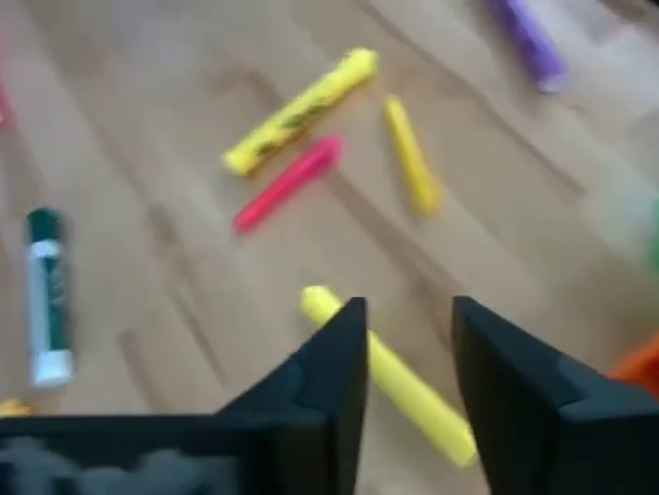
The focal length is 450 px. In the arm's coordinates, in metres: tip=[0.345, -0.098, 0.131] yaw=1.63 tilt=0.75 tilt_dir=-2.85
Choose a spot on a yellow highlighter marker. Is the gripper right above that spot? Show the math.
Yellow highlighter marker: at (391, 378)
Spot straight below the gripper: (451, 370)
Error right in the picture ≈ -0.029 m
Error up in the picture ≈ -0.004 m
Picture right, in the arm's axes = (cos(yaw), sin(yaw)) = (cos(1.63), sin(1.63)) = (-0.059, 0.998)
Picture up, in the arm's axes = (-sin(yaw), cos(yaw)) = (-0.998, -0.059)
Move = error right · picture right + error up · picture up = -0.029 · (-0.059, 0.998) + (-0.004) · (-0.998, -0.059) = (0.006, -0.029) m
Goal = tip + move = (0.345, -0.098) + (0.006, -0.029) = (0.351, -0.127) m
Length of the move = √(0.006² + (-0.029)²) = 0.030 m
Lined up (within 0.02 m)? 0.030 ≥ 0.02, so no
